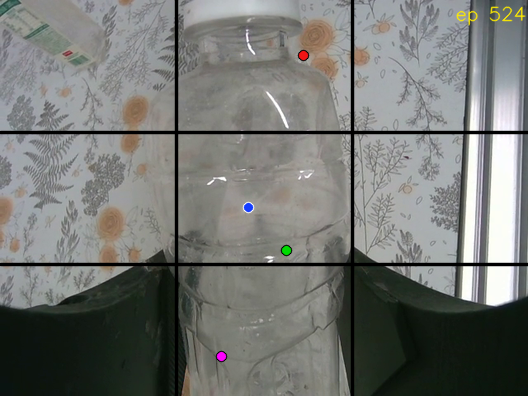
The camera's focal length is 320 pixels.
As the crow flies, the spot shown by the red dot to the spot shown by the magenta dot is 33.8 centimetres.
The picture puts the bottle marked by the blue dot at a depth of 7.4 centimetres.
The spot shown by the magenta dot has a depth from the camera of 8.6 centimetres.
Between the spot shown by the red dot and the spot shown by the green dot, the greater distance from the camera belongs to the spot shown by the red dot.
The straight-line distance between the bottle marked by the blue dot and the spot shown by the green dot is 1.4 centimetres.
